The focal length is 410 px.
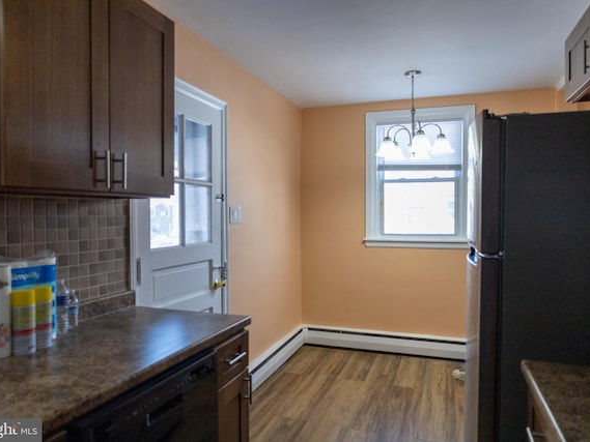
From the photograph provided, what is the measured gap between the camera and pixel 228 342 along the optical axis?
1.56 meters

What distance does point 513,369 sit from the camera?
1.54 meters

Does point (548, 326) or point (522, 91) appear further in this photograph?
point (522, 91)

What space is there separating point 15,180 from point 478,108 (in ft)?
11.5

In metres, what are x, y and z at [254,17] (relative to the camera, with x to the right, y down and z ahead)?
(-0.21, -1.09, 2.17)

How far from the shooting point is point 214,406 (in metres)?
1.44

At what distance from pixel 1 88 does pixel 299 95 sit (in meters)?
2.80

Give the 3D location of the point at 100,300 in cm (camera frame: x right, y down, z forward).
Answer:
(-82, 34, 173)

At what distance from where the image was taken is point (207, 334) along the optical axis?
1.45 m

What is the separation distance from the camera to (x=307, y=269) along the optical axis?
414cm

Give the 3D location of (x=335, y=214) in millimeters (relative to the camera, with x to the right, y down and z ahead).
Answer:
(400, -61, 4013)

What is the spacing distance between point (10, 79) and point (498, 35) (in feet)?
8.00

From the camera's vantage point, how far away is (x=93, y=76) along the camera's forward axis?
1362 mm

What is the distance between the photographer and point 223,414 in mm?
1514

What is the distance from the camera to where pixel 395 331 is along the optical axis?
384cm

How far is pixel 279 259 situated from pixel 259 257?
0.42 m

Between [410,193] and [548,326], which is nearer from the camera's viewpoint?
[548,326]

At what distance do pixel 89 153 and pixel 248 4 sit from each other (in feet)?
3.91

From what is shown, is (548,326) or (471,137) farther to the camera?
(471,137)

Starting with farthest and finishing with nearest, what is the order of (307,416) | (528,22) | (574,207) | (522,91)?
(522,91)
(307,416)
(528,22)
(574,207)

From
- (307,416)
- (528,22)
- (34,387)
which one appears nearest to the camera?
(34,387)

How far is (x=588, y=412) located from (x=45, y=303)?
152 cm

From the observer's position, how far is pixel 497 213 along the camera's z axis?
1.55 m
